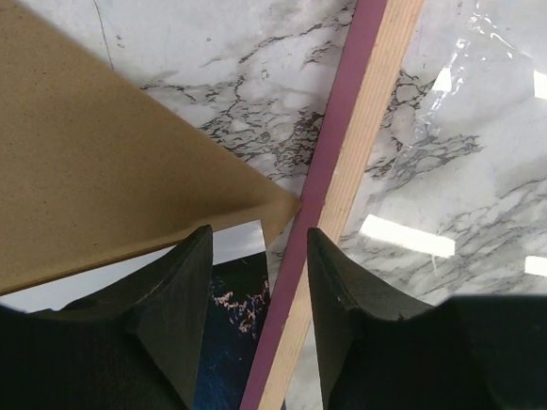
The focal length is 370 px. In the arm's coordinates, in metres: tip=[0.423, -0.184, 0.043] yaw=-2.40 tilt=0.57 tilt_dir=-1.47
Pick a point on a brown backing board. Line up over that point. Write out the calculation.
Brown backing board: pixel (94, 177)
Spot straight below the gripper: (247, 216)
Offset right in the picture ≈ -0.058 m
Offset up in the picture ≈ 0.027 m
Picture right, in the arm's axes = (cos(yaw), sin(yaw)) = (cos(-2.40), sin(-2.40)) = (-0.737, -0.675)
Picture up, in the arm's axes = (-sin(yaw), cos(yaw)) = (0.675, -0.737)
Move = offset right × picture right + offset up × picture up = -0.058 × (-0.737, -0.675) + 0.027 × (0.675, -0.737) = (0.061, 0.019) m
New position = tip + move = (0.423, -0.184) + (0.061, 0.019) = (0.484, -0.165) m
Distance to move = √(0.061² + 0.019²) = 0.064 m
Lined up before moving (within 0.02 m)? 0.064 ≥ 0.02, so no
